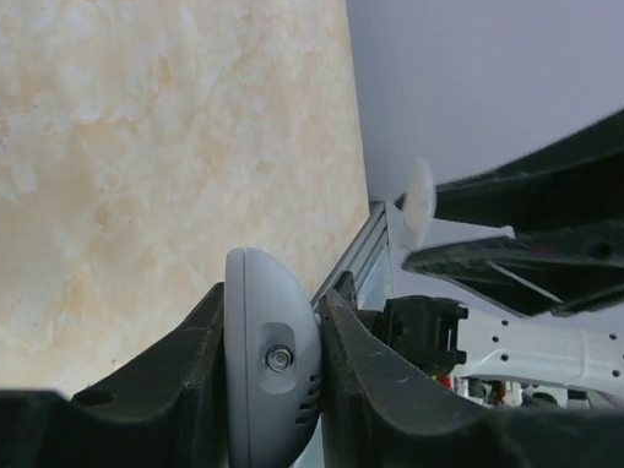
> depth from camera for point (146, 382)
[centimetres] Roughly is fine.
Looks like 8 cm.
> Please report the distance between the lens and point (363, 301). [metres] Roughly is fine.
That's 0.77 m.
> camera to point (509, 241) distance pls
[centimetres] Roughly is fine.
Its depth is about 24 cm.
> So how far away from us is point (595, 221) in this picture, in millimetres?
256 mm.
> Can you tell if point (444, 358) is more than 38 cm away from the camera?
yes
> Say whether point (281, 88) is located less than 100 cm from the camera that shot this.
yes
